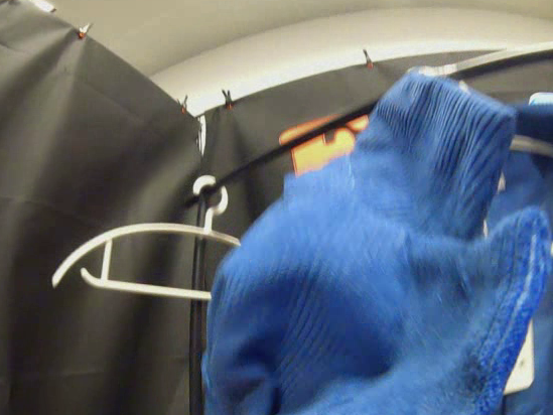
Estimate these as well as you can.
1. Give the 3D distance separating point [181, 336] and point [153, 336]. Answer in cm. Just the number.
10.6
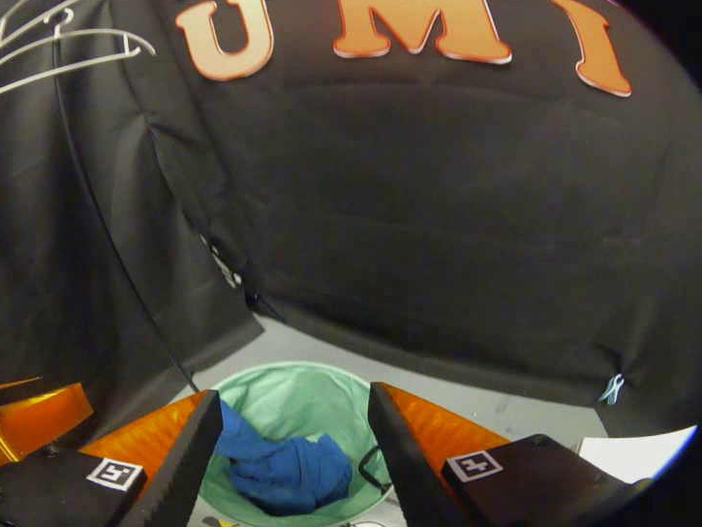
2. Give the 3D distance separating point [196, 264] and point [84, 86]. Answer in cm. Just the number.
86.2
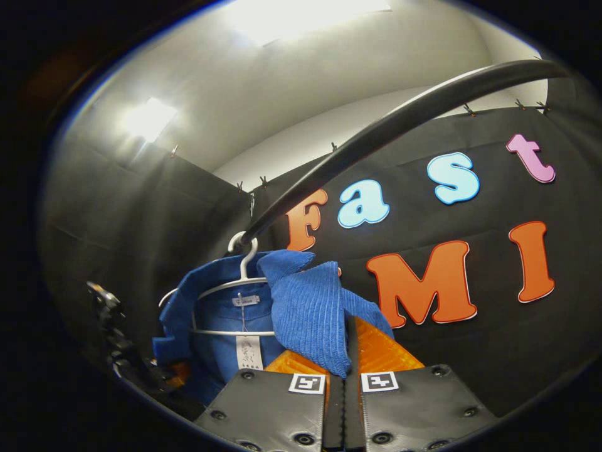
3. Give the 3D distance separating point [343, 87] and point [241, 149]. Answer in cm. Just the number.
163.5
